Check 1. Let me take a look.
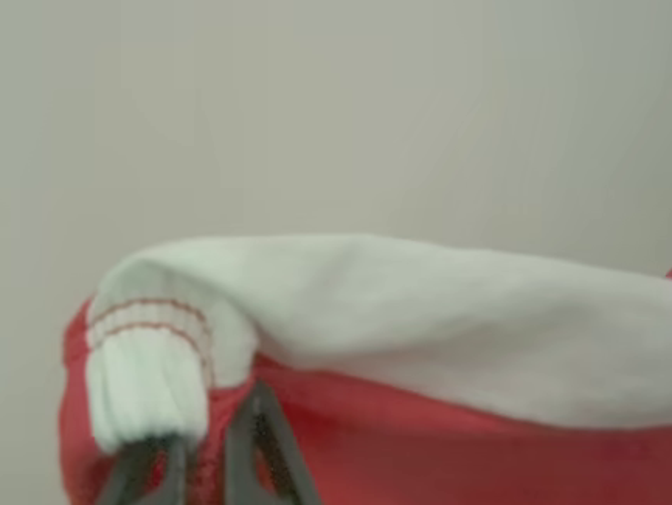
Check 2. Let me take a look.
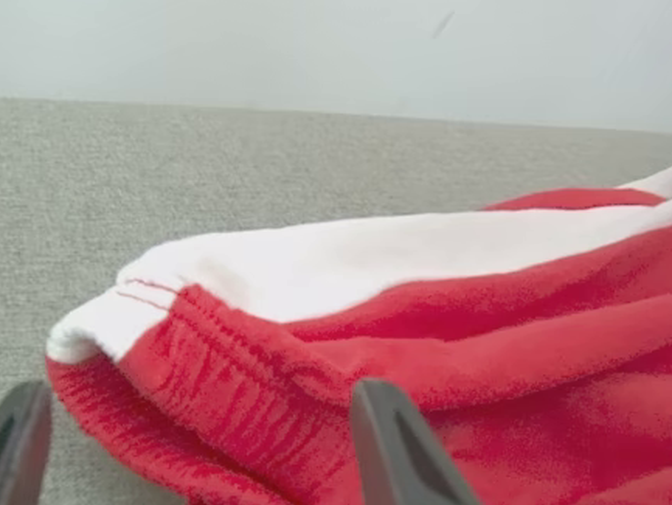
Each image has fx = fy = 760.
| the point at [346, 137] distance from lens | 0.306 meters. |
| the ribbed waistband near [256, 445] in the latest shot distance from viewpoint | 0.117 meters. |
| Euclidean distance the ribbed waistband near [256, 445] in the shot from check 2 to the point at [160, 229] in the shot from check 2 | 0.101 meters. |
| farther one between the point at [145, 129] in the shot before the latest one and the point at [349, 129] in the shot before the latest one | The point at [349, 129] in the shot before the latest one. |
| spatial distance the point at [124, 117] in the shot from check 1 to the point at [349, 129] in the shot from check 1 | 0.106 meters. |
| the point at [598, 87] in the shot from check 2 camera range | 0.583 meters. |
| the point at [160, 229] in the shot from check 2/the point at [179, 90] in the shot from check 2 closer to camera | The point at [160, 229] in the shot from check 2. |
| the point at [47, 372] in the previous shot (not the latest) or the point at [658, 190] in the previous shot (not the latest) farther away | The point at [658, 190] in the previous shot (not the latest). |
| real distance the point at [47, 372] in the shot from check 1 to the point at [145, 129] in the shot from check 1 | 0.100 meters. |
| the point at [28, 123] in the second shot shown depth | 0.256 meters. |
